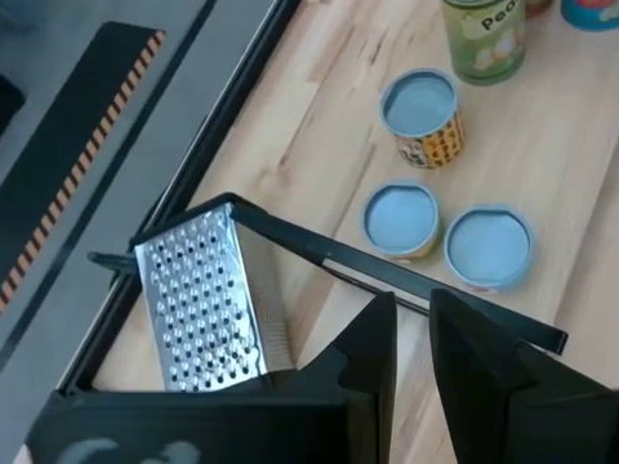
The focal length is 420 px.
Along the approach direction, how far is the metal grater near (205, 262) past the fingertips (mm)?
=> 266 mm
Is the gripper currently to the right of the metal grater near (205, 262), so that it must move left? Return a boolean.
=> true
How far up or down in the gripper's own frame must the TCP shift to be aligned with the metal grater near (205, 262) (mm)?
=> 103 mm down
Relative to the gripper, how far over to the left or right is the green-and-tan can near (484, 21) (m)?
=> 0.075 m right
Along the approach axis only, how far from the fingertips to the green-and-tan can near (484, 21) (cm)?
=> 25.7 cm
